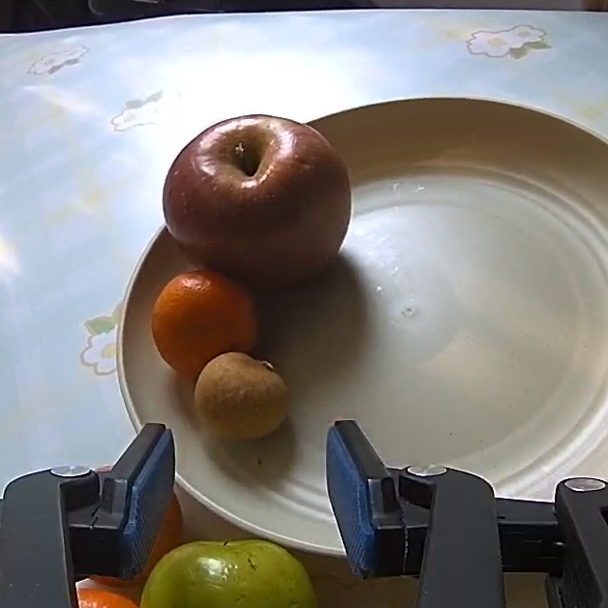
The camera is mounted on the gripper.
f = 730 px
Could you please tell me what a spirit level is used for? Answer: A spirit level is used to check whether a surface is perfectly horizontal or vertical.
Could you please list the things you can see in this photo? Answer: I can see a red apple, a green fruit, some orange fruits, a small round brown fruit, a large plate, a floral tablecloth and a gripper's two jaws.
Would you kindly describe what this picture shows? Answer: A gripper with dark jaws and blue pads reaches towards a large pale plate holding three fruits on a flowery table covering, with more fruit partly visible below.
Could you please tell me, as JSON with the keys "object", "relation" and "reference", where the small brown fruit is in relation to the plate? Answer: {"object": "small brown fruit", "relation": "on", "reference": "plate"}
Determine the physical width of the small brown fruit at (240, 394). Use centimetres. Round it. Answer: Around 3 cm
